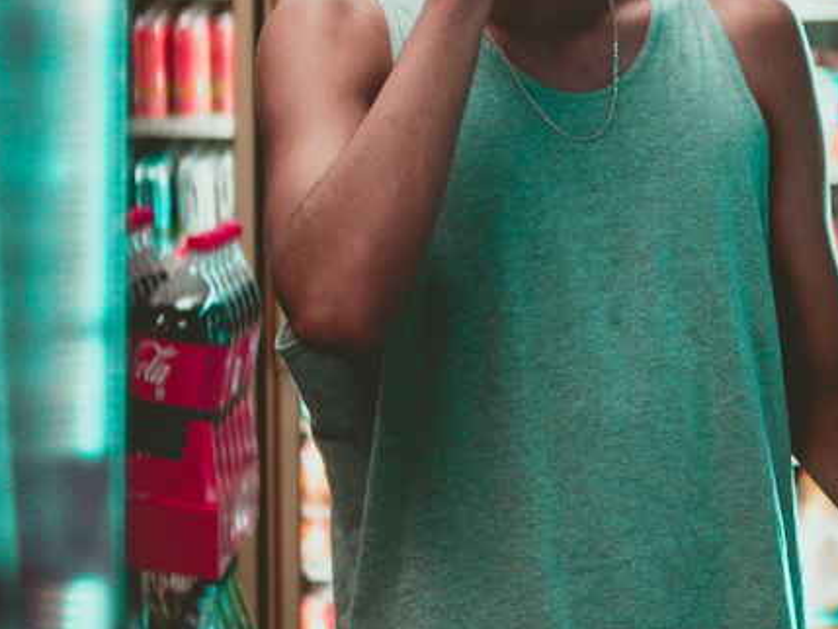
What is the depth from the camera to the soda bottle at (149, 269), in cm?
269.7
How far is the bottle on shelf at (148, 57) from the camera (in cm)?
483.2
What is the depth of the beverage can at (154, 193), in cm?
489.8
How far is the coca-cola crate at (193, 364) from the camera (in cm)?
260.4
